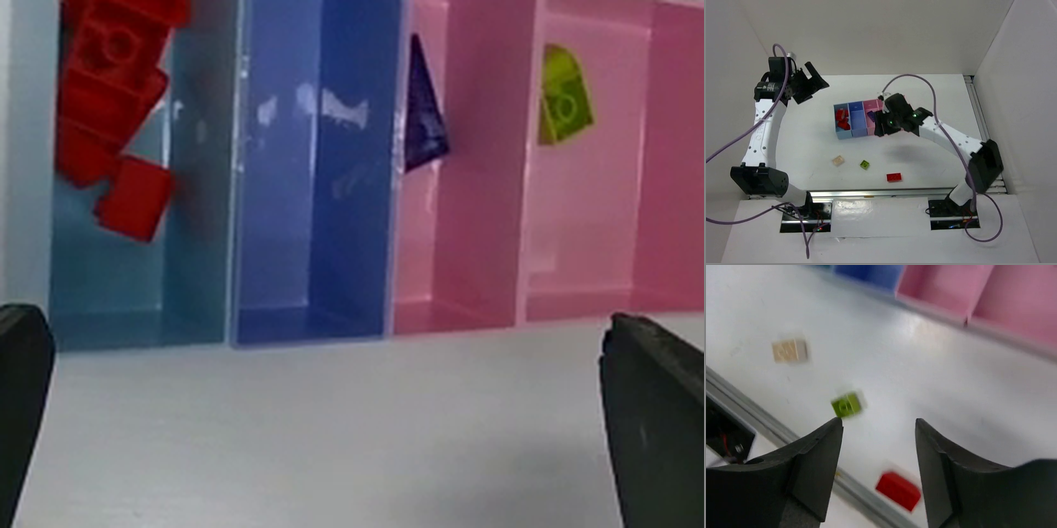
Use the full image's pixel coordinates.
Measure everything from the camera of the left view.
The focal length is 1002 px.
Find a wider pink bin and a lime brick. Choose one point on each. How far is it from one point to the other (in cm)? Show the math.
Wider pink bin: at (682, 173), depth ≈ 57.2 cm
Lime brick: at (565, 90), depth ≈ 53.8 cm
Offset across the image ≈ 8.6 cm
Depth offset = 57.2 − 53.8 = 3.4 cm
Straight-line distance = √(offset across the image² + depth offset²) = √(8.6² + 3.4²) = 9.2 cm
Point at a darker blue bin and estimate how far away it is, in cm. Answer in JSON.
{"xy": [324, 237], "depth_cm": 47.9}
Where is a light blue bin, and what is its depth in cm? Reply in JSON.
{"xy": [123, 290], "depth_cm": 44.2}
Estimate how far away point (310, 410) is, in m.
0.503
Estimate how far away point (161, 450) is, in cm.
46.3
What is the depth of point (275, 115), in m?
0.473
